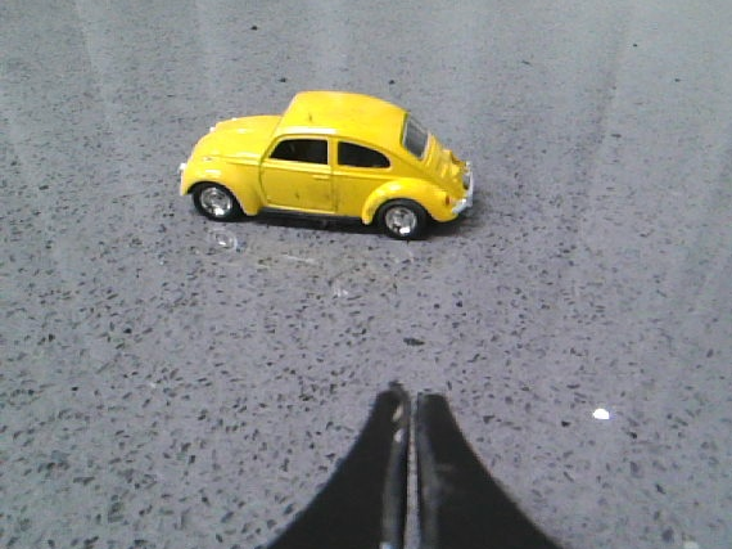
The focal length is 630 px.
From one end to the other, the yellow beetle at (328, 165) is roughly 11 cm.
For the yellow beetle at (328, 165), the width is 5 cm.
